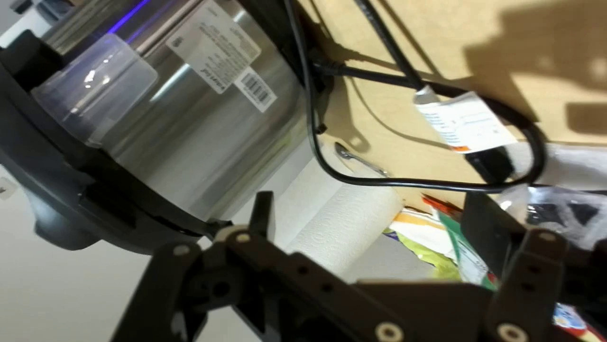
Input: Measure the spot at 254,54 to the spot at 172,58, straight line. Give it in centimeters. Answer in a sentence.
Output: The vector from the spot at 254,54 to the spot at 172,58 has a length of 6.8 cm.
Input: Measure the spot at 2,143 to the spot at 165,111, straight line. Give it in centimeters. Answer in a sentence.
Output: The vector from the spot at 2,143 to the spot at 165,111 has a length of 11.8 cm.
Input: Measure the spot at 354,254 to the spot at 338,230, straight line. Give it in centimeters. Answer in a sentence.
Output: The vector from the spot at 354,254 to the spot at 338,230 has a length of 5.2 cm.
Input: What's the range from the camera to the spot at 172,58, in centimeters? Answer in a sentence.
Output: The distance between the lens and the spot at 172,58 is 28.3 cm.
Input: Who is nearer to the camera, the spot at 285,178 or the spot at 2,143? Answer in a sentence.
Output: Comparing the spot at 285,178 with the spot at 2,143, the nearer to the camera is the spot at 2,143.
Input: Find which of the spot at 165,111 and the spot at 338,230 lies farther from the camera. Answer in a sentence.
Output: In terms of distance to the camera, between the spot at 165,111 and the spot at 338,230 the larger belongs to the spot at 338,230.
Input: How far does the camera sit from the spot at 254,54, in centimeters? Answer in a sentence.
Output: Looking through the camera, the spot at 254,54 is about 30.3 cm away.
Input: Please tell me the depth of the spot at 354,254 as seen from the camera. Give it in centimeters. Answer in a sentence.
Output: The spot at 354,254 lies at roughly 58.7 cm from the camera.
